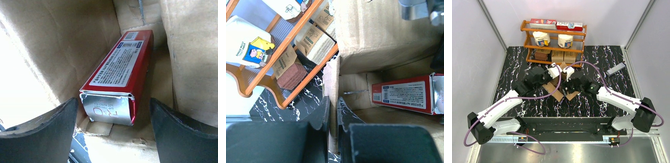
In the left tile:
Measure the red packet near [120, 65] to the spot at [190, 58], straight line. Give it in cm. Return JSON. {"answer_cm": 8.6}
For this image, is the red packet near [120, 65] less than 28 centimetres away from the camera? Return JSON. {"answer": true}
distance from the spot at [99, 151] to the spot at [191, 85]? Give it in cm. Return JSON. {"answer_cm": 11.4}
